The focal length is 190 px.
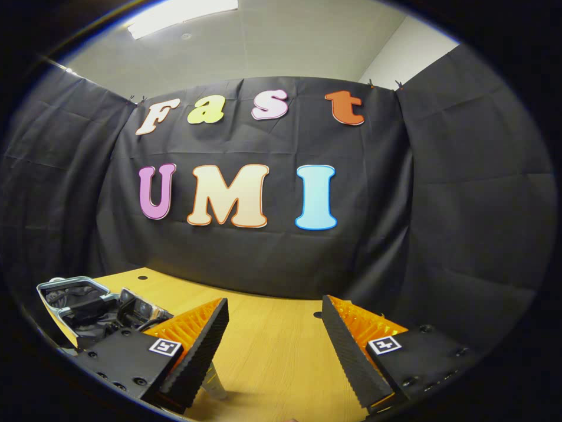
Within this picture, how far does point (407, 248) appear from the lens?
0.739 m

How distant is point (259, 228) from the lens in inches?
31.21

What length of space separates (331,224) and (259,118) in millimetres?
675

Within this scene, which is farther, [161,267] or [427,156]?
[161,267]

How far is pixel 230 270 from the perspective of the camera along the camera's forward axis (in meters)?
0.789

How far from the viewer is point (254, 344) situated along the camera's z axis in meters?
0.404

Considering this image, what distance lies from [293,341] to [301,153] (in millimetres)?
829

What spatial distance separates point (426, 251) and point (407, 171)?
0.437m

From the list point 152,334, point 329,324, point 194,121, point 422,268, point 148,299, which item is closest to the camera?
point 152,334

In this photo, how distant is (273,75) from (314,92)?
1.112 ft

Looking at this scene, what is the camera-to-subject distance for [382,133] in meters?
0.780

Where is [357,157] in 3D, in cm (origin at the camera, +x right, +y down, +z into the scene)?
(35.3, -27.7, 78.4)

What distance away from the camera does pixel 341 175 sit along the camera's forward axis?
0.784m

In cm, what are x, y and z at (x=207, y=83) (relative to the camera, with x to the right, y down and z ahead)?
(-47.0, -95.9, 89.5)

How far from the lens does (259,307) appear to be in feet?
2.100

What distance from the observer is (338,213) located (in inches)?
30.29

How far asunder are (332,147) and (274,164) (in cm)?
28.3

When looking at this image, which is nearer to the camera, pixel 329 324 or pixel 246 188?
pixel 329 324

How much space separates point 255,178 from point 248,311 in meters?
0.621

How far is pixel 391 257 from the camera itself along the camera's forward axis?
75.1cm

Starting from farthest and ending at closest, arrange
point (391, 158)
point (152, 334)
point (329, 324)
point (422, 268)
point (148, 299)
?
point (391, 158), point (422, 268), point (148, 299), point (329, 324), point (152, 334)

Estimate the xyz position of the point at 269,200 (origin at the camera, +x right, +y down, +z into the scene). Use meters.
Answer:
(-0.048, -0.049, 0.803)

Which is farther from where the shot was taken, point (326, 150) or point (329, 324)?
point (326, 150)
